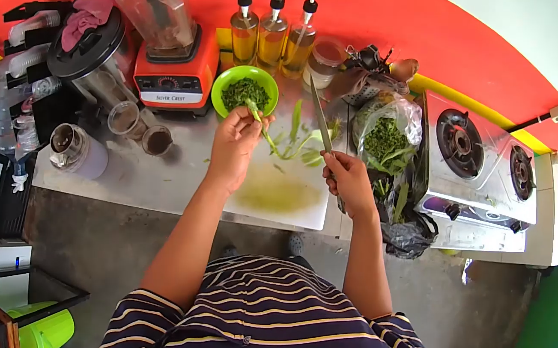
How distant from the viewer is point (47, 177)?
0.578m

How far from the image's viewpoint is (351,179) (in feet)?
1.535

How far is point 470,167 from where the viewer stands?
2.159 ft

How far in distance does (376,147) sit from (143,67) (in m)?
0.639

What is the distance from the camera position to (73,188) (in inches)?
23.71

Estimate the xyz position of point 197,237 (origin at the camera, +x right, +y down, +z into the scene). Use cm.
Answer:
(-12.5, 9.6, 38.0)

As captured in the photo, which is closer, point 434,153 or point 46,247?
point 434,153

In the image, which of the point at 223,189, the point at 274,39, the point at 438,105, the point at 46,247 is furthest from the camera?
the point at 46,247

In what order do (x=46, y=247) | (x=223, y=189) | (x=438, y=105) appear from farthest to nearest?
1. (x=46, y=247)
2. (x=438, y=105)
3. (x=223, y=189)

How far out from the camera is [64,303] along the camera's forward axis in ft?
3.250

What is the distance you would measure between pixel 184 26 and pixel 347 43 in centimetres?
42.2

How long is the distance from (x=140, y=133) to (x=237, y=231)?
2.795 ft

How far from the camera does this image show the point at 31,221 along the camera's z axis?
3.785 feet

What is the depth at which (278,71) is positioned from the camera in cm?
73.3

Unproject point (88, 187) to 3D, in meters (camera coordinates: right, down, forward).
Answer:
(-0.545, 0.032, 0.611)

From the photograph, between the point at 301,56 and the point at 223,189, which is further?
the point at 301,56

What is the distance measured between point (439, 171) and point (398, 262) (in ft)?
3.598

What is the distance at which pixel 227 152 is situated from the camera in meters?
0.400

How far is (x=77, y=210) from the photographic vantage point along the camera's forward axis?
127.1 centimetres

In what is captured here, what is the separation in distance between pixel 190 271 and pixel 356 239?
29.3 centimetres

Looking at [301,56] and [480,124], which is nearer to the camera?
[301,56]

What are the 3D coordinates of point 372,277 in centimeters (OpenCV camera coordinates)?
(16.8, 17.9, 41.6)

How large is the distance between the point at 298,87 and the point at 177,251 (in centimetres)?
63.2
